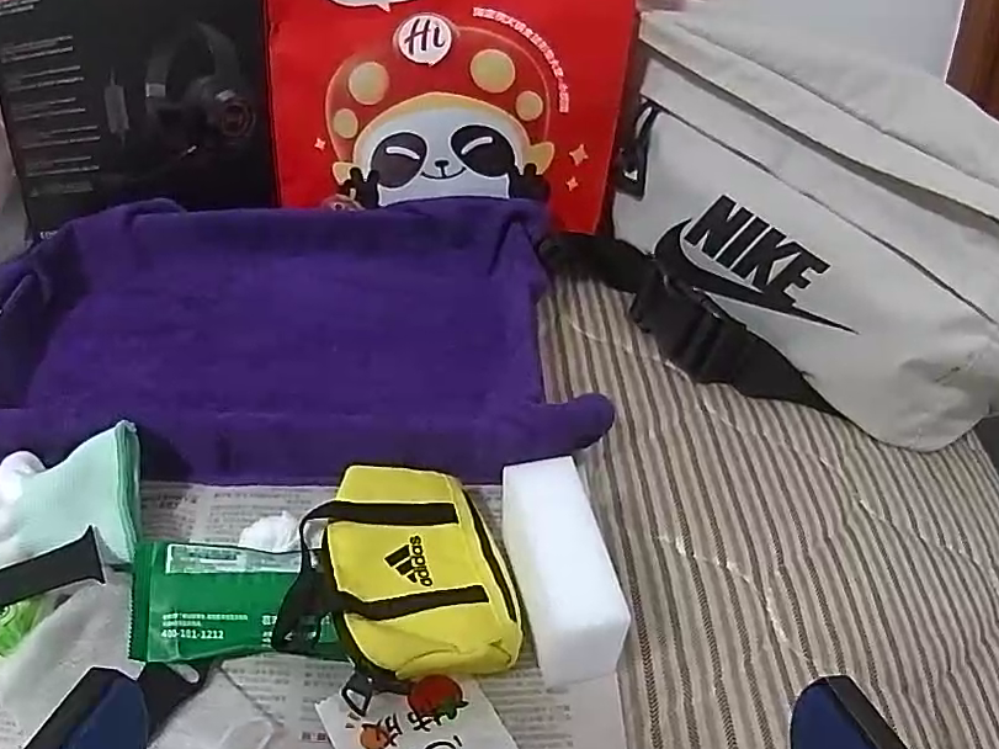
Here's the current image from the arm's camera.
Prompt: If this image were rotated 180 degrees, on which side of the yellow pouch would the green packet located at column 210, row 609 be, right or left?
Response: right

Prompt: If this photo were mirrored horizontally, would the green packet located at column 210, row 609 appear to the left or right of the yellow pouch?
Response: right

